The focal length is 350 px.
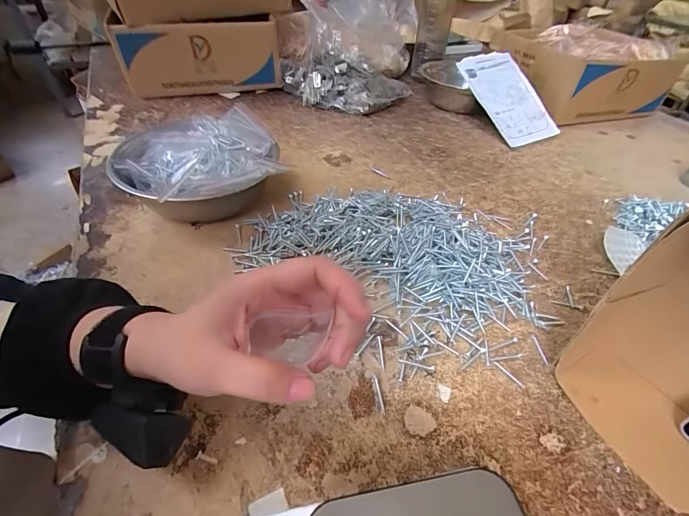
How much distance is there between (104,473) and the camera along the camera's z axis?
0.254m

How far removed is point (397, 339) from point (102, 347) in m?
0.241

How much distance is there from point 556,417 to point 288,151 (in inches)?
21.16

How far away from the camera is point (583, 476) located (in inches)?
10.34

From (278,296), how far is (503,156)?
60.3 centimetres

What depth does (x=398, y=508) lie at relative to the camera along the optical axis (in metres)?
0.217

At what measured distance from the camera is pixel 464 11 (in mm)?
2257

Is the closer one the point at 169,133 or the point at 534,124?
the point at 169,133

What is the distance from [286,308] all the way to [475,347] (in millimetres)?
227

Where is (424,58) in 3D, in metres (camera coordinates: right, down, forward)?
(0.206, -0.507, 0.892)

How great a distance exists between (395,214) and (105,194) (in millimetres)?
402

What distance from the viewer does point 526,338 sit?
1.169 feet

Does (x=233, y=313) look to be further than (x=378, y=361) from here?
No

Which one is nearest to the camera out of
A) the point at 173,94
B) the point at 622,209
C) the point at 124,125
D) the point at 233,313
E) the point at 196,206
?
the point at 233,313

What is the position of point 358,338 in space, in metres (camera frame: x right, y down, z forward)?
(0.008, 0.042, 0.181)

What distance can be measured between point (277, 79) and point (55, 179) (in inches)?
71.67

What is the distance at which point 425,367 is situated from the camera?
32.3cm

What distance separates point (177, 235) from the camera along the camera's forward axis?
451 millimetres

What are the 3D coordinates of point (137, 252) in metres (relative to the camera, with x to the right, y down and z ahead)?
(-0.245, -0.007, 0.425)

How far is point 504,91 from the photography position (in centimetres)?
71.8

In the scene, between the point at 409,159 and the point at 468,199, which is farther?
the point at 409,159

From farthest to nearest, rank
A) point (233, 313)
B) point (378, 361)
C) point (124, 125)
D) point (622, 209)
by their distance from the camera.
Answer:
1. point (124, 125)
2. point (622, 209)
3. point (378, 361)
4. point (233, 313)

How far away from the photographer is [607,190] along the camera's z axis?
1.925 feet
